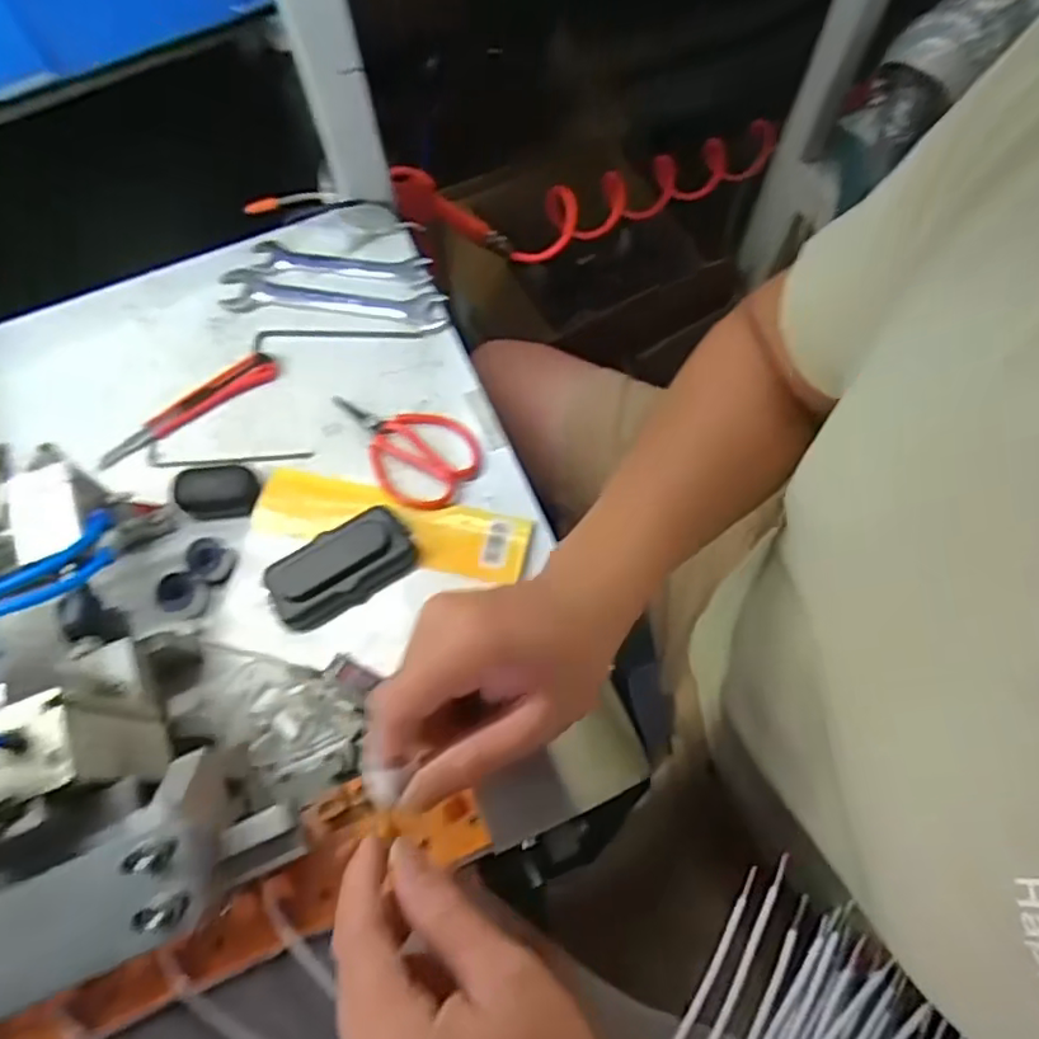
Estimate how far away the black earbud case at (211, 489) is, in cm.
54.0
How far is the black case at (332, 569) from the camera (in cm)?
51.1
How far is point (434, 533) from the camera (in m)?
0.530
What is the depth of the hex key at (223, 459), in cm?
56.4
